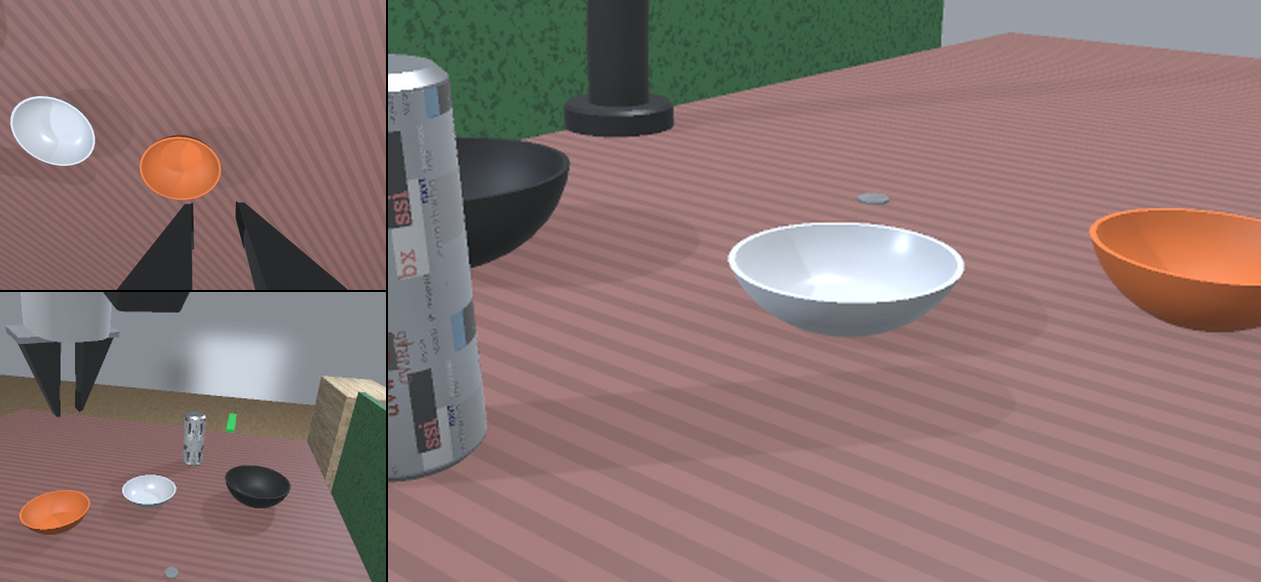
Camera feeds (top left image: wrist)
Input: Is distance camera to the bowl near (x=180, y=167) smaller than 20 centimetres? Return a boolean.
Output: false
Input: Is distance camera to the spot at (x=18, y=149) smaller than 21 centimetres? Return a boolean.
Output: false
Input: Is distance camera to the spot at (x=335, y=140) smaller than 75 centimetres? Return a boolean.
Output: true
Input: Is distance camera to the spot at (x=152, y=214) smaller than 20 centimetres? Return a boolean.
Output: false
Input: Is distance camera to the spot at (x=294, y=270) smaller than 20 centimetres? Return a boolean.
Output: true
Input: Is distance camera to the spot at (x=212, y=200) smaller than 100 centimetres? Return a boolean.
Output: true
